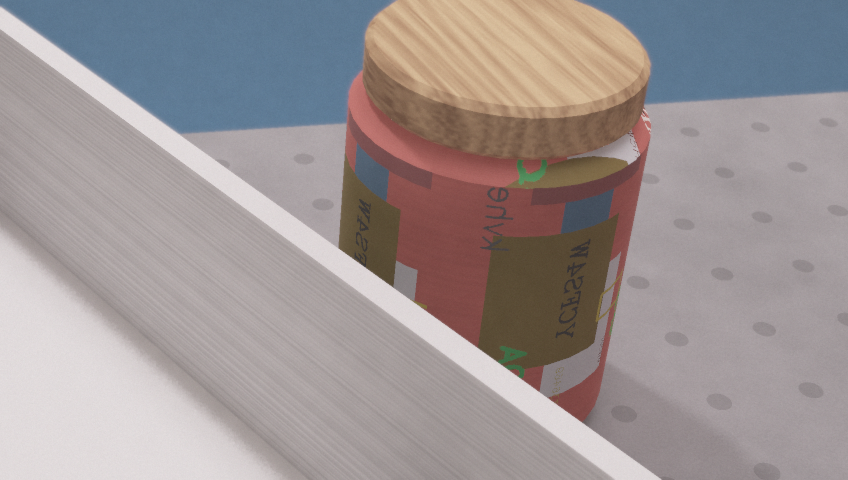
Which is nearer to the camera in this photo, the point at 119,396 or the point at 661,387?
the point at 119,396

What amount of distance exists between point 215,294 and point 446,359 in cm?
9.5

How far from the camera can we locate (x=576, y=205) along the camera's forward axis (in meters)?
0.373

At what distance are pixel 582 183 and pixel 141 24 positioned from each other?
1.957 metres

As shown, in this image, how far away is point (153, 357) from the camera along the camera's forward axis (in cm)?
44.1

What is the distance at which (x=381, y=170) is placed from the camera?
1.242 ft

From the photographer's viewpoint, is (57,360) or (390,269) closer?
(390,269)

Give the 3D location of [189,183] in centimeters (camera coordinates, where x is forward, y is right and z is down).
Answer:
(39.8, -6.3, -1.5)

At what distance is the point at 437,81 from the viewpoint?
0.365 metres

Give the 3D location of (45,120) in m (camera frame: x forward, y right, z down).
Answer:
(0.451, -0.116, -0.037)

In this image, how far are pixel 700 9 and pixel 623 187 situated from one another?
7.106 ft

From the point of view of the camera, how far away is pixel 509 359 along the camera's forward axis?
39.5 cm

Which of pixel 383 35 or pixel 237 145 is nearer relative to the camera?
pixel 383 35

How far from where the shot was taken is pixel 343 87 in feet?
6.994

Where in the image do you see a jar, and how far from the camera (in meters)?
(501, 176), 0.365 meters

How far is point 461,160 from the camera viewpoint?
36.7 cm

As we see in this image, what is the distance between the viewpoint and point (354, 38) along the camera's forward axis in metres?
2.268

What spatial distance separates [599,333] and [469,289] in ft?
0.161
